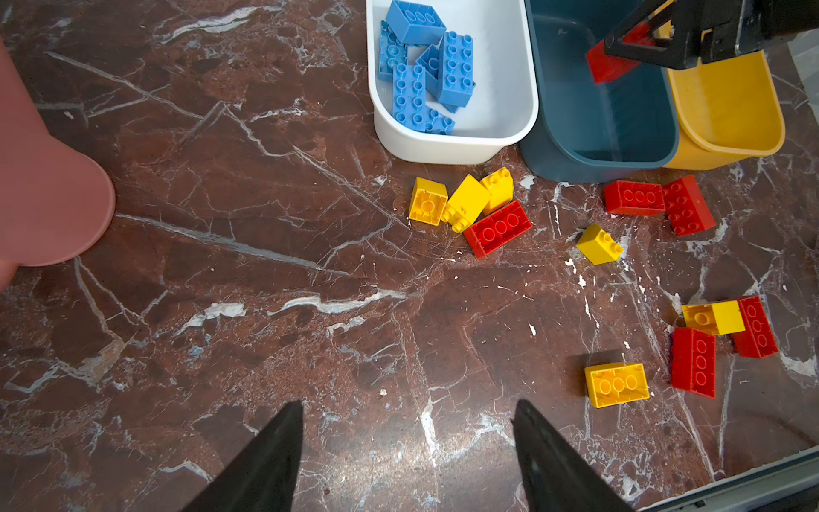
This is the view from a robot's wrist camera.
The lateral shift required before the jaws line up with the yellow brick @ 601,249 is 211 mm to the right.
In the plane perpendicular to the gripper's axis, the tool must move to align with the dark teal-blue tub @ 607,129 by 260 mm to the right and 56 mm up.
Going by the hand-eye camera, the hand must shift toward the white tub @ 493,123 up.
Counting only the direction the gripper points, the yellow brick @ 601,249 is ahead of the jaw tips by 216 mm.
